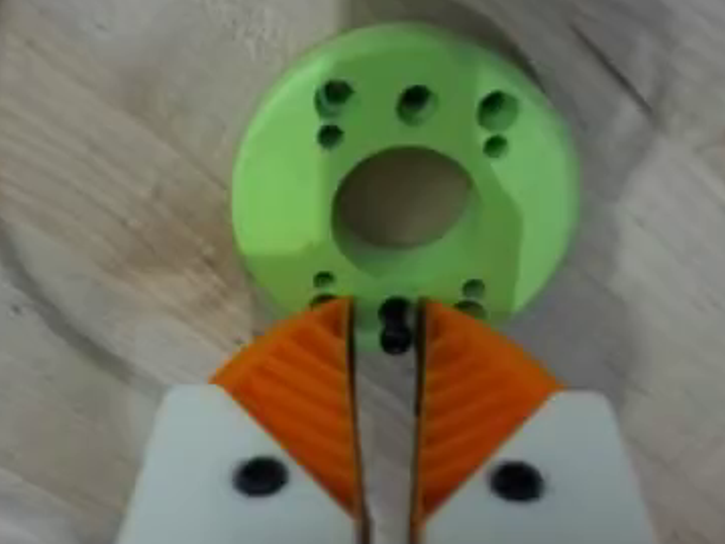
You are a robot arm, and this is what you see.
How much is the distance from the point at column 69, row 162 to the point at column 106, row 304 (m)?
about 0.045 m
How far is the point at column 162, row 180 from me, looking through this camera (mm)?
about 204 mm
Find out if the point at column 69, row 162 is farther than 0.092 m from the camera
yes
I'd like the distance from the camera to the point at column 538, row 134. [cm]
about 17.7 cm
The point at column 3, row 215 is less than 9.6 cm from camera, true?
no
